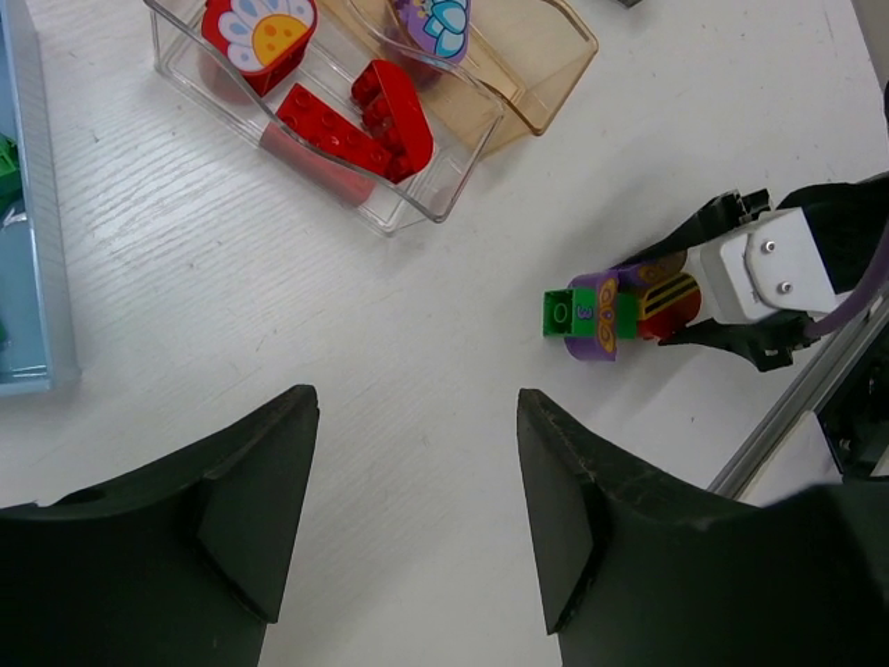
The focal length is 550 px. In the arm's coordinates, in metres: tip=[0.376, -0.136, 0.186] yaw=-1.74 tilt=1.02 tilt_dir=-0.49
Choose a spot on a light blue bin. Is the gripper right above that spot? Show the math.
Light blue bin: at (32, 367)
Where the gripper would land: (285, 383)
Gap right in the image ~ -0.117 m
Gap up in the image ~ 0.008 m
Image right, in the arm's axes = (cos(yaw), sin(yaw)) = (cos(-1.74), sin(-1.74)) = (-0.168, -0.986)
Image up, in the arm's axes = (-sin(yaw), cos(yaw)) = (0.986, -0.168)
Move = gap right * image right + gap up * image up = -0.117 * (-0.168, -0.986) + 0.008 * (0.986, -0.168) = (0.028, 0.114) m
Goal = tip + move = (0.376, -0.136) + (0.028, 0.114) = (0.404, -0.022) m
Distance to move = sqrt(0.028**2 + 0.114**2) = 0.117 m
Lined up (within 0.02 m)? 0.117 >= 0.02, so no
